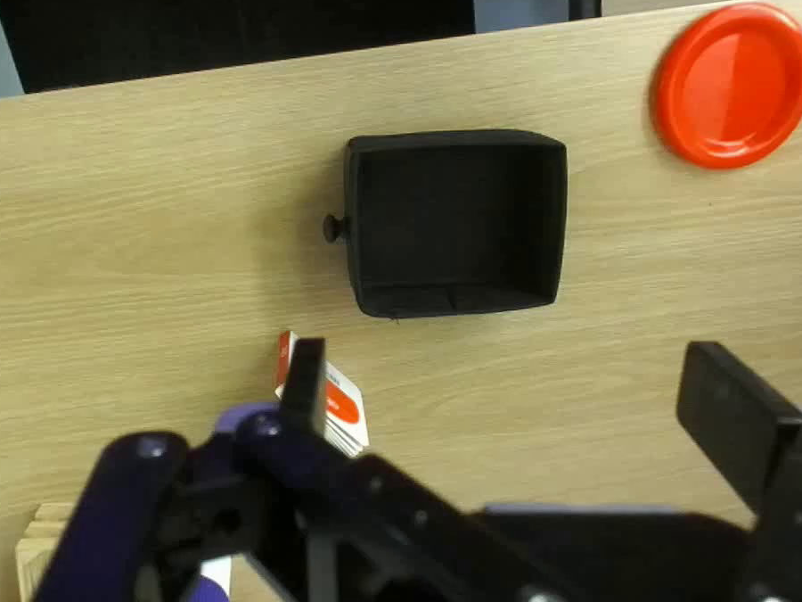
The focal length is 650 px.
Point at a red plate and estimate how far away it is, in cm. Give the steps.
Pixel: (736, 70)
Edge pixels: (734, 5), (734, 167)
Apparent span = 167 - 5 = 162 px
Real span ≈ 13.2 cm
Depth = focal length * real span / apparent span = 650 * 13.2 / 162 = 53.0 cm
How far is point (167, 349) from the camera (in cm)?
58.5
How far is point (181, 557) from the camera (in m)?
0.108
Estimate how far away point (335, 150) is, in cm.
54.2
